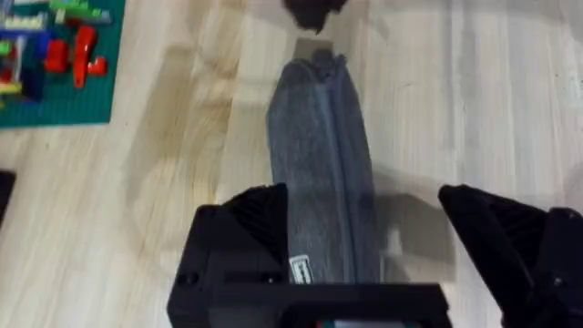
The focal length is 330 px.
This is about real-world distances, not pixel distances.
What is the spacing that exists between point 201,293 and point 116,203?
275mm

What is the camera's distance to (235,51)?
1.202ft

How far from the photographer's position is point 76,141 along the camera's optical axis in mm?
352

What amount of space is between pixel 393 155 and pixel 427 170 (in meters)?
0.034

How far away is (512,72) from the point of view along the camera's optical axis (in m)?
0.337

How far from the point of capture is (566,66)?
0.335m

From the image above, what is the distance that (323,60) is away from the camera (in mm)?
267

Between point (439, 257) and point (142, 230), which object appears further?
point (142, 230)

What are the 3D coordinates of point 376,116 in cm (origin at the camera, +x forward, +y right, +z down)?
(33.5, 8.9, -5.2)

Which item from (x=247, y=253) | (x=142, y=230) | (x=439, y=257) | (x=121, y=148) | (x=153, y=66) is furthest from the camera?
(x=153, y=66)

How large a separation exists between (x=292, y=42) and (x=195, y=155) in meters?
0.162

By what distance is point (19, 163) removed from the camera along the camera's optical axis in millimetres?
351

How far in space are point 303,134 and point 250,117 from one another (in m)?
0.105

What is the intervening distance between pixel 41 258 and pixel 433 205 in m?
0.380

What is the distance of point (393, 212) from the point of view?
1.015ft

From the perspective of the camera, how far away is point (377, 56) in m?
0.353

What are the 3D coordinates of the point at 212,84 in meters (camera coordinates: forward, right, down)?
(0.358, -0.082, -0.090)

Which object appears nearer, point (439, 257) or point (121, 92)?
point (439, 257)

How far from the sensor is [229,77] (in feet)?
1.177

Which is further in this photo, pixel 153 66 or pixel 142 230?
pixel 153 66

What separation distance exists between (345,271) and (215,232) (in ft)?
0.397

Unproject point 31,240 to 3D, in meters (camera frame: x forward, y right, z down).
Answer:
(0.329, -0.256, 0.072)

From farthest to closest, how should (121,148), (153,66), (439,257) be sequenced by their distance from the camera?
(153,66) > (121,148) > (439,257)
